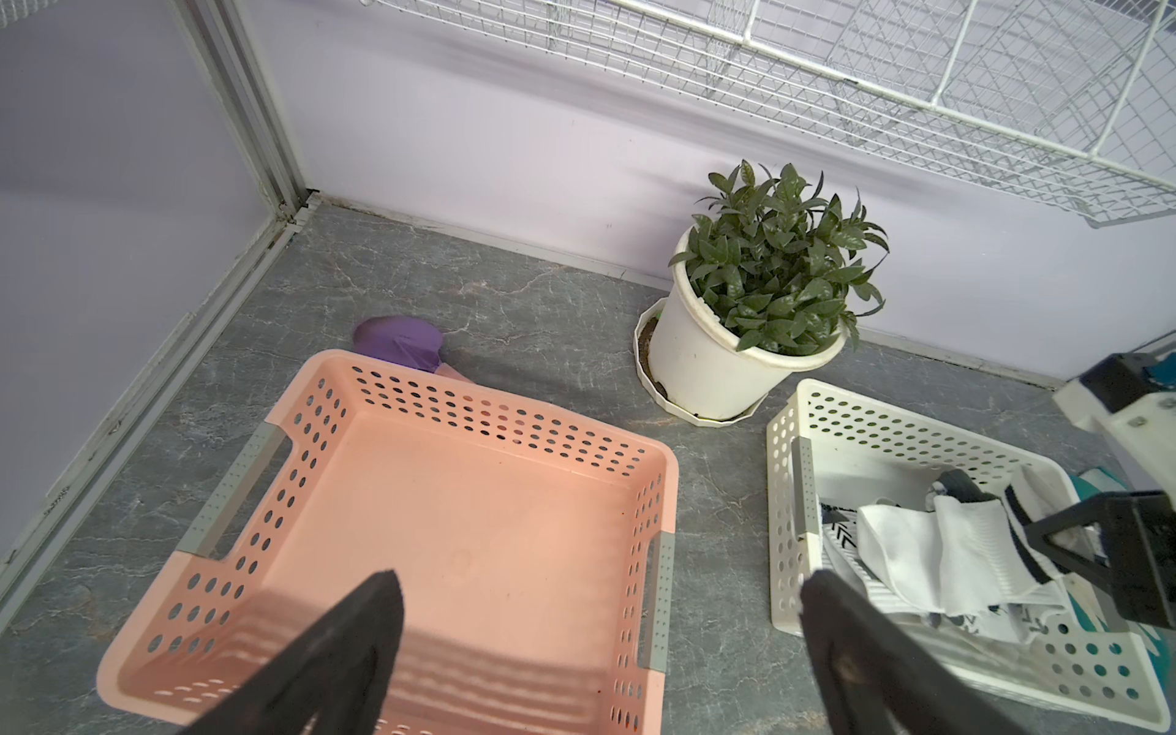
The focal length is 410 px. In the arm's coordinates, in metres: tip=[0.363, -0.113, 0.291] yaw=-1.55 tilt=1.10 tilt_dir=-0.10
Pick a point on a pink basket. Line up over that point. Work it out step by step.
Pink basket: pixel (447, 481)
Spot straight below the gripper: (510, 652)
Offset right in the picture ≈ -0.070 m
Offset up in the picture ≈ 0.118 m
Picture right, in the arm's axes = (cos(yaw), sin(yaw)) = (cos(-1.55), sin(-1.55)) = (0.021, -1.000)
Picture up, in the arm's axes = (-sin(yaw), cos(yaw)) = (1.000, 0.021)
Move = offset right × picture right + offset up × picture up = -0.070 × (0.021, -1.000) + 0.118 × (1.000, 0.021) = (0.117, 0.072) m
Target = tip + move = (0.363, -0.113) + (0.117, 0.072) = (0.480, -0.041) m
Length of the move = √(0.117² + 0.072²) = 0.137 m
Lined up before the move (within 0.02 m)? 0.137 ≥ 0.02, so no
